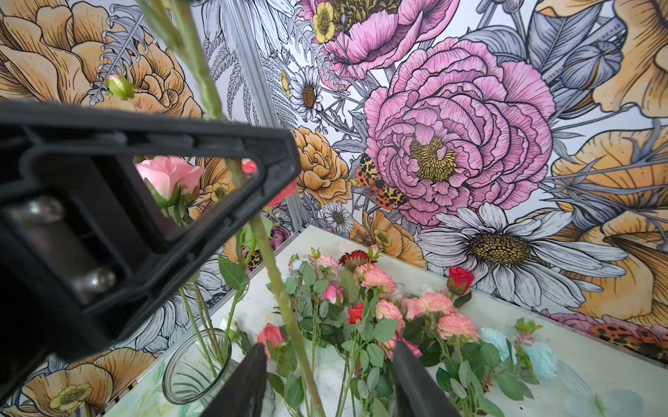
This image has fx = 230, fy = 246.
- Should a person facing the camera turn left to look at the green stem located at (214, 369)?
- no
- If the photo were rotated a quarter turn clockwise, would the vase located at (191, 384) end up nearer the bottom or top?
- top
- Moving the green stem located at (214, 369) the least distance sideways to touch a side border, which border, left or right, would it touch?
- left
